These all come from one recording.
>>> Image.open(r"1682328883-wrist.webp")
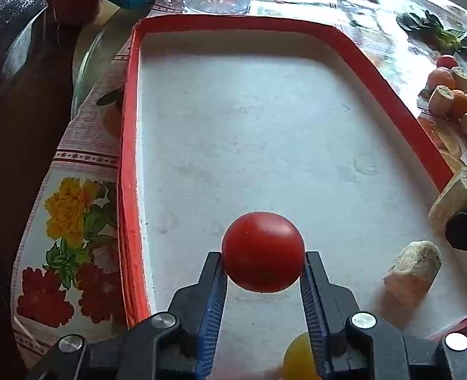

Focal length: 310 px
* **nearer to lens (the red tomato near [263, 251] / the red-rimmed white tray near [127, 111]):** The red tomato.
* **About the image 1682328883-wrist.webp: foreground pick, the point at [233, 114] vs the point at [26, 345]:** The point at [26, 345].
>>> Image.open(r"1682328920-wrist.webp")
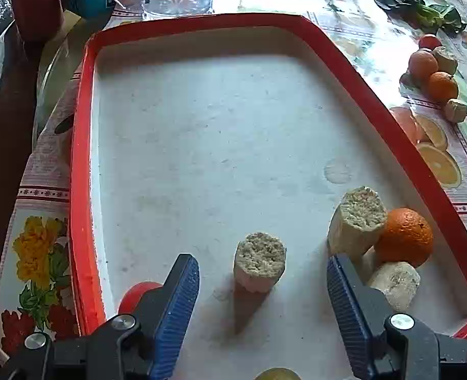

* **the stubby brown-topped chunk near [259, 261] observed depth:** 13.7 cm.
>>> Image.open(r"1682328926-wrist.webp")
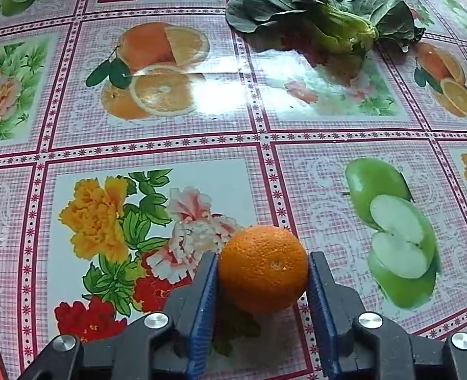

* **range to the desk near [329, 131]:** 17.8 cm.
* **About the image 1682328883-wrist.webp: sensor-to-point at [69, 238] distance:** 16.0 cm.
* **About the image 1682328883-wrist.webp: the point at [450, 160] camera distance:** 23.4 cm.
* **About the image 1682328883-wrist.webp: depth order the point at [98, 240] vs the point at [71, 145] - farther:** The point at [71, 145].
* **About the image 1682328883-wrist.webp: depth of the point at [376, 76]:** 24.6 cm.
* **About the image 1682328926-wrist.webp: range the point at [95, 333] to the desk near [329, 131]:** 16.2 cm.
